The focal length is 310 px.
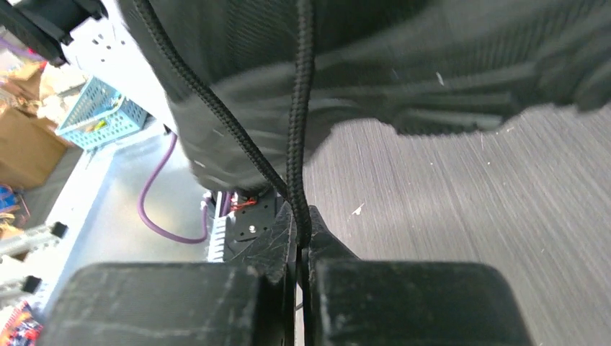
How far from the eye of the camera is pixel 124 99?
0.781 metres

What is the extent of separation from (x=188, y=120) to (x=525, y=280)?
370mm

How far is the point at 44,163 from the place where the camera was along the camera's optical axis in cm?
278.5

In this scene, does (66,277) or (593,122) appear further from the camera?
(66,277)

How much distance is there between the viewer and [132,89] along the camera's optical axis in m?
0.392

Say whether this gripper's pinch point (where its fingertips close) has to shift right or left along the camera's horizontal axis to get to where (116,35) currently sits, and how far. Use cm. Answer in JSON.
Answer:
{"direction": "left", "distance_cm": 23.3}

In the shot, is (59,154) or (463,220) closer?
(463,220)

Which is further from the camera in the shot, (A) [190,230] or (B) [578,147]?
(A) [190,230]

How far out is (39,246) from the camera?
2.214 feet

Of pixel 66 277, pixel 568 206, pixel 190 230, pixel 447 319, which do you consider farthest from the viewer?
pixel 66 277

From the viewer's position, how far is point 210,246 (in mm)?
501

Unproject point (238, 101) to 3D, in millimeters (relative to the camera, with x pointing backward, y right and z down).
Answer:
(-123, -27, -28)

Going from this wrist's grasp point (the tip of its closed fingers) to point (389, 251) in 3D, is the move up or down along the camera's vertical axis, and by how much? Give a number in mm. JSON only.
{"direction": "down", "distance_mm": 83}

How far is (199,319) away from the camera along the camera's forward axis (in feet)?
0.100

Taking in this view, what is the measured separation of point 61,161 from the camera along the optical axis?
290.5 centimetres

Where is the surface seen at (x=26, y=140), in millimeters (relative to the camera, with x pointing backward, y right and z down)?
(-2686, -2449, -296)

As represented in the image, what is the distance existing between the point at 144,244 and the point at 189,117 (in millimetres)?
516

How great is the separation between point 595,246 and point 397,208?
21.0 centimetres

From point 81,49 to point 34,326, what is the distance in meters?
0.490

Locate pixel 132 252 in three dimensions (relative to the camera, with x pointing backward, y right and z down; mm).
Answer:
(-561, -316, 142)

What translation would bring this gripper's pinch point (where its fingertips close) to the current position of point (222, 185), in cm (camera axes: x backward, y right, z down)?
(-0.5, -3.9, -1.1)

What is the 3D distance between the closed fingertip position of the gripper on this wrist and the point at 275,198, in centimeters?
36.3

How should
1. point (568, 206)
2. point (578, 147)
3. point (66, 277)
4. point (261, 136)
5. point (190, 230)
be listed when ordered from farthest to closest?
point (66, 277)
point (190, 230)
point (578, 147)
point (568, 206)
point (261, 136)

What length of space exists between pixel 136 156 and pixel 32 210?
2614 millimetres

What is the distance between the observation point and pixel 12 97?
303.4 centimetres

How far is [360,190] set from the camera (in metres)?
0.470

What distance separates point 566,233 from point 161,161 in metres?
0.714
